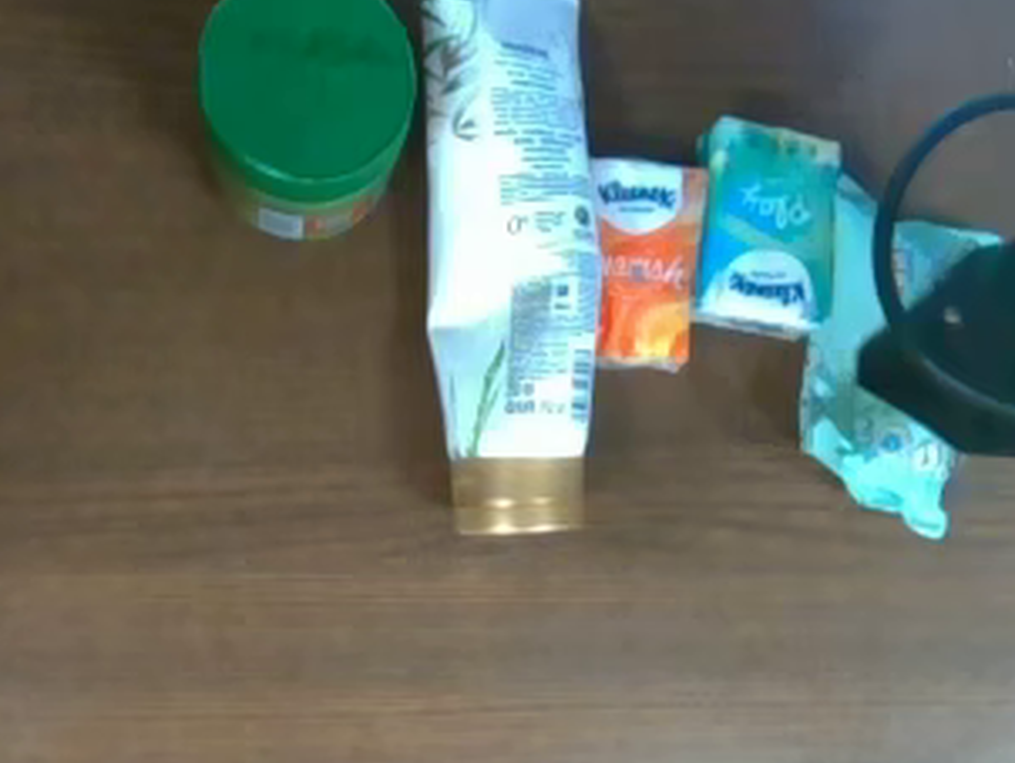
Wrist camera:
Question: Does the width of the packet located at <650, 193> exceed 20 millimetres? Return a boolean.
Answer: True

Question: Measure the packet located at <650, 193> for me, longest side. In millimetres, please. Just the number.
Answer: 76

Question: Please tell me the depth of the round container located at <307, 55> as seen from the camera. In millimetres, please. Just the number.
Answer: 328

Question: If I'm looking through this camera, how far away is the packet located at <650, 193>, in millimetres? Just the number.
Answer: 406

